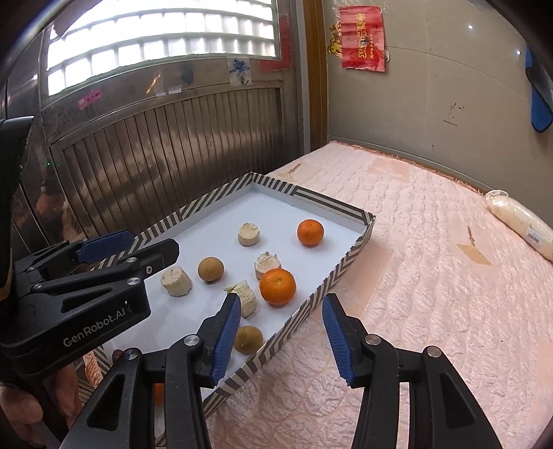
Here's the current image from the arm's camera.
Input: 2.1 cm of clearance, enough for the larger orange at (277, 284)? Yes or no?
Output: no
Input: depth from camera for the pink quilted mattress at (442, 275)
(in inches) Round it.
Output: 8 in or so.
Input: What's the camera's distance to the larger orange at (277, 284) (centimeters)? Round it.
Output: Maybe 19 cm.
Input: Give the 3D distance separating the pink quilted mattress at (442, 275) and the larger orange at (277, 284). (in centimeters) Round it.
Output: Approximately 21 cm.
